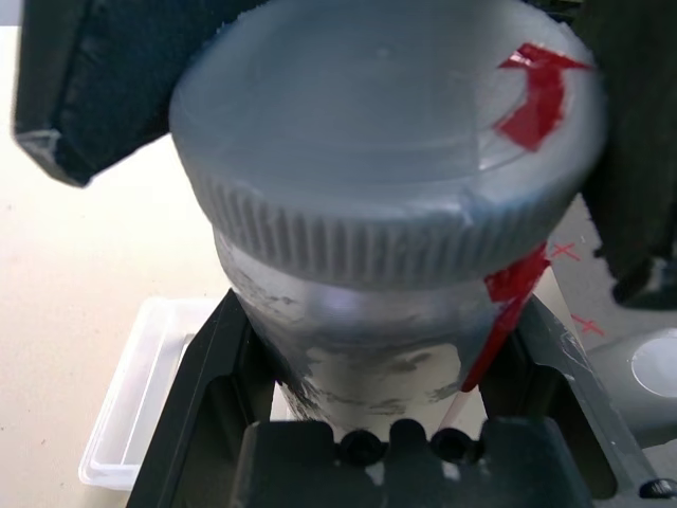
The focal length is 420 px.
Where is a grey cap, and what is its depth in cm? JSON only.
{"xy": [344, 152], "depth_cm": 5.2}
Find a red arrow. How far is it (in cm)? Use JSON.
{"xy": [527, 126], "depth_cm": 5.4}
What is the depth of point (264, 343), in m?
0.087
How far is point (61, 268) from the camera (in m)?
0.309
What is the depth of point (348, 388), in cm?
8.0
